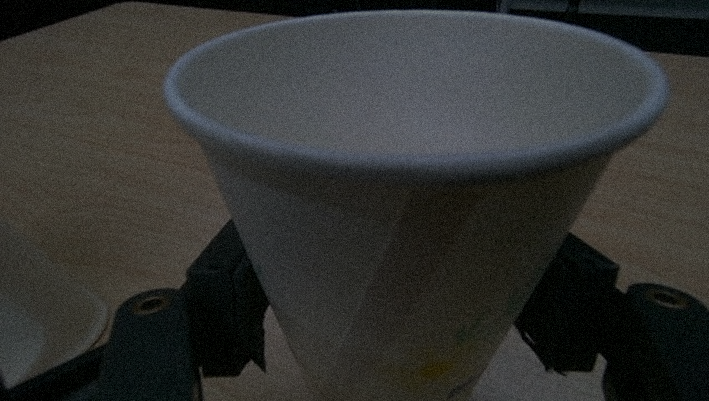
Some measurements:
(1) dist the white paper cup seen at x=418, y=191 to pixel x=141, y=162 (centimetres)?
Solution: 24.2
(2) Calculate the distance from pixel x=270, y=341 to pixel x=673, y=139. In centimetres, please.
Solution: 25.0
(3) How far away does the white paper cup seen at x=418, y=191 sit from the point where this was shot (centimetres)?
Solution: 3.6
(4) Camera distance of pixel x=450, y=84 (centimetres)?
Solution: 8.3
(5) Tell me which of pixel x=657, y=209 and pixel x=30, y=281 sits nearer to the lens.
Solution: pixel x=30, y=281
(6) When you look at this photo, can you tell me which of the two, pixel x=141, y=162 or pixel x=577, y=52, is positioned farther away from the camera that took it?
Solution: pixel x=141, y=162
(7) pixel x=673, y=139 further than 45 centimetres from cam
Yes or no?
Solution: No
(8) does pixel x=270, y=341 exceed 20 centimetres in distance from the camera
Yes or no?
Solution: No
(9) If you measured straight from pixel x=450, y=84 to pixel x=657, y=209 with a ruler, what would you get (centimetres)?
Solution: 15.8
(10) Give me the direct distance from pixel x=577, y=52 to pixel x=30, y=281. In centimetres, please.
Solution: 16.4
